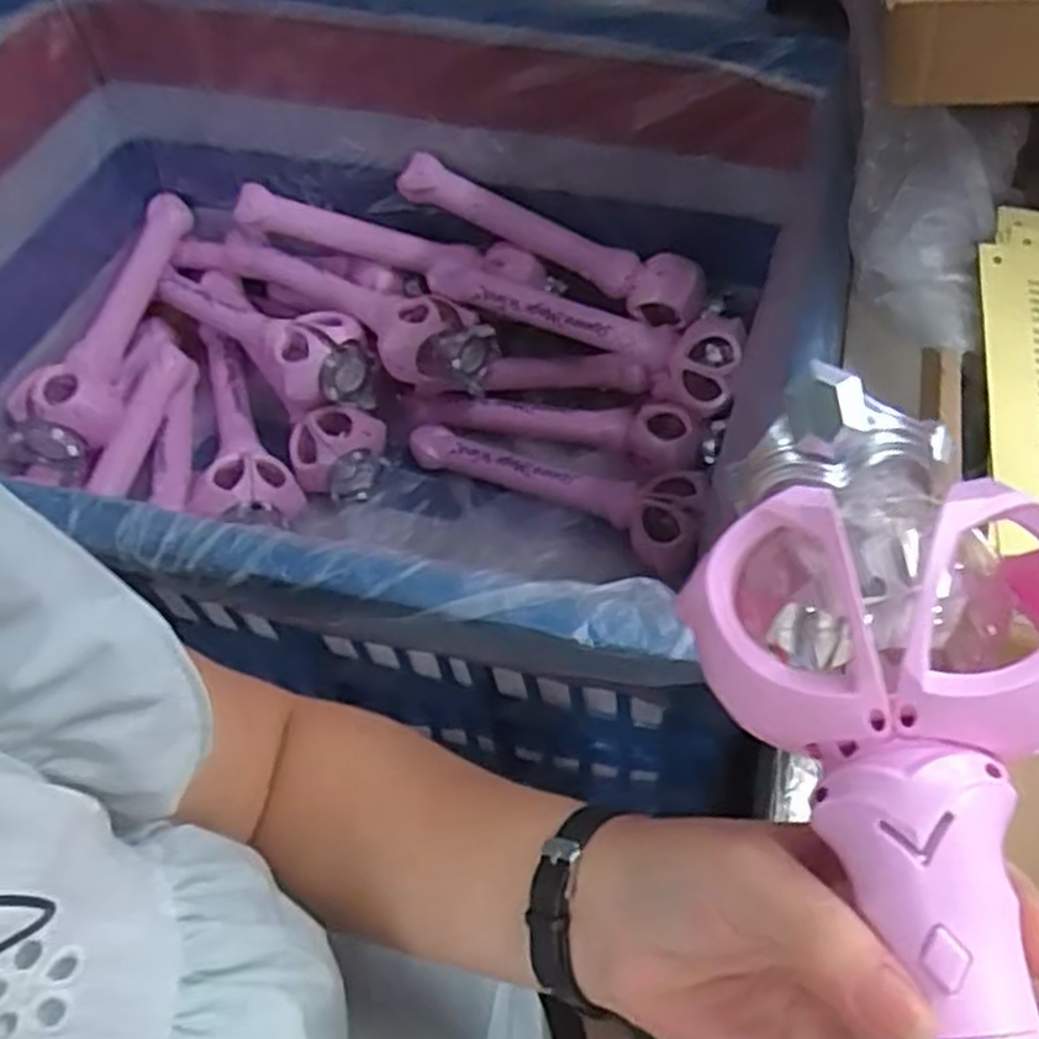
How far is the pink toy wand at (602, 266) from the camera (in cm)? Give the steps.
Opposite edges: (398, 181), (702, 305)
Physical size: about 34.1 cm
Size in the image = sqrt((702 - 398)^2 + (305 - 181)^2) = 328 px
Focal length: about 890 px
Distance from the camera = focal length * physical size / size in the image = 890 * 34.1 / 328 = 92.5 cm
